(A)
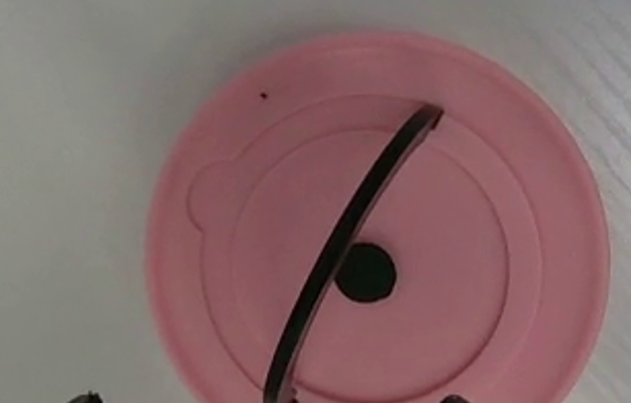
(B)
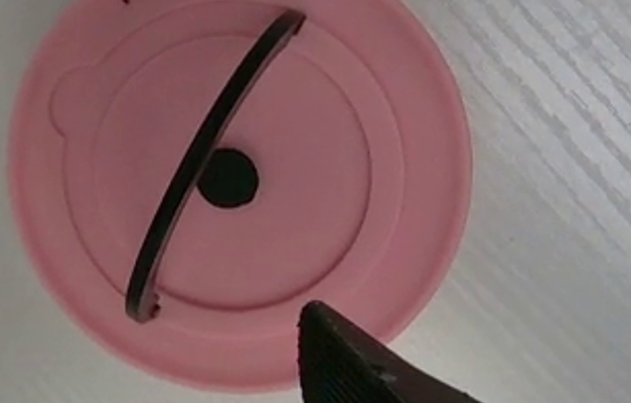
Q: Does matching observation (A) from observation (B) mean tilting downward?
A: no
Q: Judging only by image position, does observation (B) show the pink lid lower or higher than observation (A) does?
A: higher
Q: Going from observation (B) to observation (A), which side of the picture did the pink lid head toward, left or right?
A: right
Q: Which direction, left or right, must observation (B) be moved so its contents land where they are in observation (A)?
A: right
